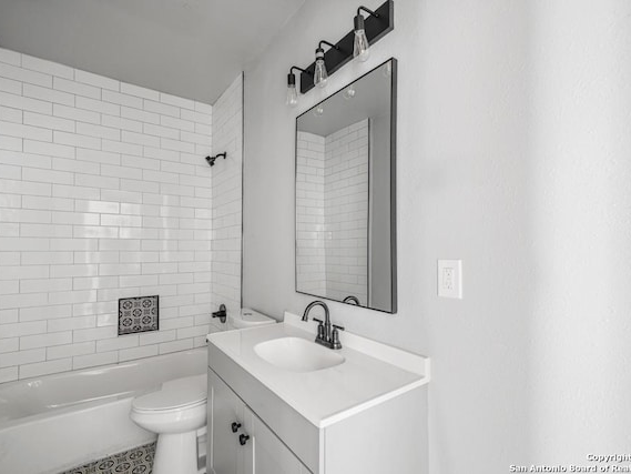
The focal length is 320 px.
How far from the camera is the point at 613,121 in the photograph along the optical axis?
2.43 feet

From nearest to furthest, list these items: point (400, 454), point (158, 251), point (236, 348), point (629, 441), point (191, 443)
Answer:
point (629, 441) → point (400, 454) → point (236, 348) → point (191, 443) → point (158, 251)

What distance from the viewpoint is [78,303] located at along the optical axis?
236 cm

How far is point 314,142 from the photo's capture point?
1654 millimetres

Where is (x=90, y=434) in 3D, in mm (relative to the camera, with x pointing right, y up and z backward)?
(-1307, -1143, -1814)

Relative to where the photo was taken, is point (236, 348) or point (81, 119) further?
point (81, 119)

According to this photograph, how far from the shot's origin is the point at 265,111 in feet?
6.98

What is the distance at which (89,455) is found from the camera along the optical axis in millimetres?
1811

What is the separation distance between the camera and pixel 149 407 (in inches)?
64.3

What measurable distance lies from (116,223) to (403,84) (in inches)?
93.2

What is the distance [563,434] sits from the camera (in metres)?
0.80

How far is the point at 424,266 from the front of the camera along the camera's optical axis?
1.12 m

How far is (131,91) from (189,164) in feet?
2.35

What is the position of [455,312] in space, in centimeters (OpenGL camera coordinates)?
(44, -24, -103)

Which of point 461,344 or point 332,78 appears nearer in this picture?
point 461,344

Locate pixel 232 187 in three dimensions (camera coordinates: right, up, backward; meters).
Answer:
(-0.68, 0.40, -2.58)

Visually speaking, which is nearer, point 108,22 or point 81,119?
point 108,22

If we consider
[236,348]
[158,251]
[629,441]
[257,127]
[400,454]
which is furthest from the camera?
[158,251]

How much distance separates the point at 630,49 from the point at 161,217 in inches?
112

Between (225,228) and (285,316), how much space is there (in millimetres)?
1172

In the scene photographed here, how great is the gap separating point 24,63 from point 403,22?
8.55 feet

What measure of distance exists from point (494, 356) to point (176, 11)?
2252 millimetres

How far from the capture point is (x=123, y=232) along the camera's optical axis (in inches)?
100
